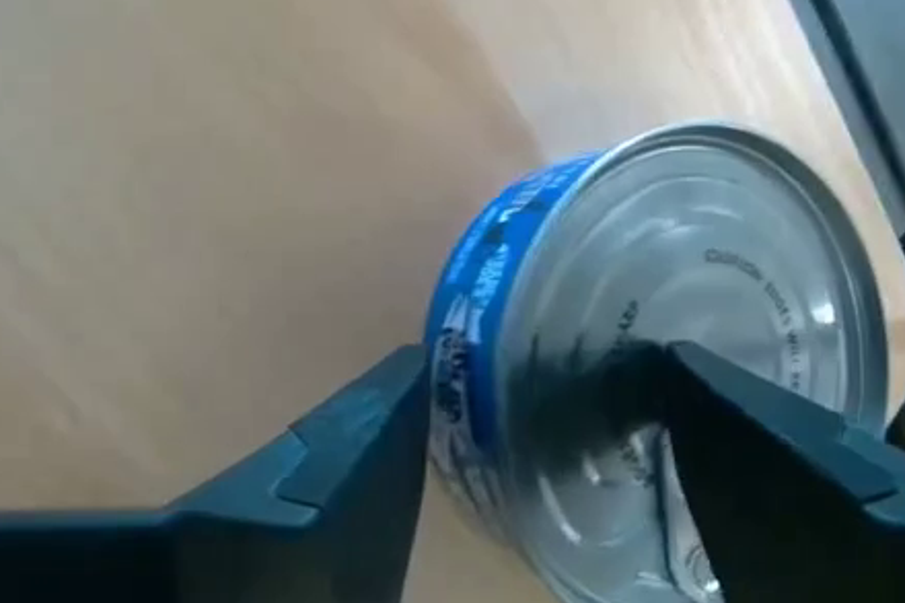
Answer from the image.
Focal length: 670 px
Operator: How far does the tuna tin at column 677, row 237 sit from the gripper fingertips? No need to be exact. Reply in plain English.
Robot: The fingertips are 3 centimetres from the tuna tin.
